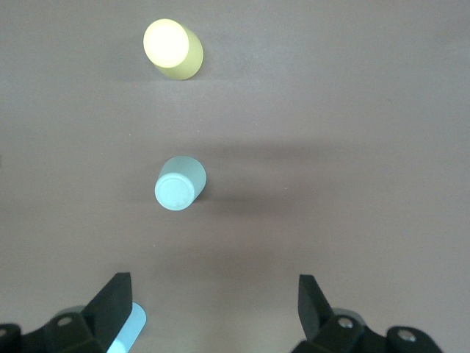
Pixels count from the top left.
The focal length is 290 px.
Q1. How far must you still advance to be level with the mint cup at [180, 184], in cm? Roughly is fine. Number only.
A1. 24

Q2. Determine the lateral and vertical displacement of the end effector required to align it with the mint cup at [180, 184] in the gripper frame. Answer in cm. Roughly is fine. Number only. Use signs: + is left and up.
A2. 7, 2

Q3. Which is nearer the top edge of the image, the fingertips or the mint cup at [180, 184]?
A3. the mint cup at [180, 184]

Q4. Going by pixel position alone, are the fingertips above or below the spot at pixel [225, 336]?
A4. above

